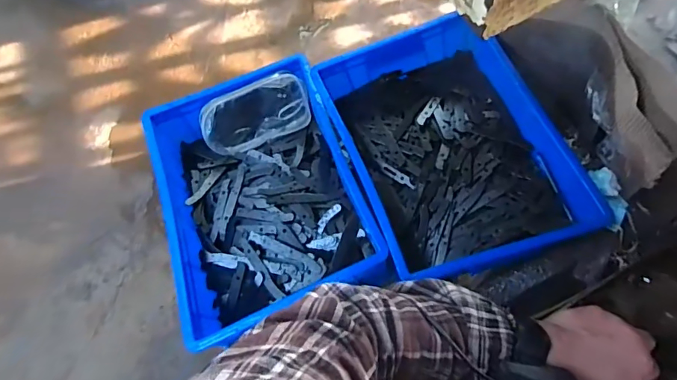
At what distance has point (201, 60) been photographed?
5.689 feet

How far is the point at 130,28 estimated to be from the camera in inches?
72.25

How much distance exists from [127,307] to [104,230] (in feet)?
0.92

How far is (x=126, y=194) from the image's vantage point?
5.272 ft

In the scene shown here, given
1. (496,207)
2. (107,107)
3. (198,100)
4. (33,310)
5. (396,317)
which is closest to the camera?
(396,317)

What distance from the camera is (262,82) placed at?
0.77m

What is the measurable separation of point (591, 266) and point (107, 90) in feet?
5.75

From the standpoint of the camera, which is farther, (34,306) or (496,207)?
(34,306)

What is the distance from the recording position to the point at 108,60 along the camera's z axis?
5.869 ft

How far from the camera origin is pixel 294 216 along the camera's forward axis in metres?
0.73

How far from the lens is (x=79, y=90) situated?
173.4 cm

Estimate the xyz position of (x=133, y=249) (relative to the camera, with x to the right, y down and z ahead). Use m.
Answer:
(-0.685, 0.198, 1.515)

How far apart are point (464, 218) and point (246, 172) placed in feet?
1.21

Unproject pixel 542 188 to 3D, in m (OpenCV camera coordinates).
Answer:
(0.312, -0.003, 0.678)

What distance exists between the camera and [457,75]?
31.44 inches

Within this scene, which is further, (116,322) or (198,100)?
(116,322)

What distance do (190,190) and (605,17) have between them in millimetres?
658

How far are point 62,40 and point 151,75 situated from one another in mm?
454

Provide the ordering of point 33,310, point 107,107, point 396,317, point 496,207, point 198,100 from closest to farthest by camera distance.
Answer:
1. point 396,317
2. point 496,207
3. point 198,100
4. point 33,310
5. point 107,107

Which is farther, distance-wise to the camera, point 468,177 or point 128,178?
point 128,178

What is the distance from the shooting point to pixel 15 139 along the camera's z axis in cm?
177.5

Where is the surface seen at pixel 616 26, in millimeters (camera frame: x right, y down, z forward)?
(298, -175, 465)

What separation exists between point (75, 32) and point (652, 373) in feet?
7.12
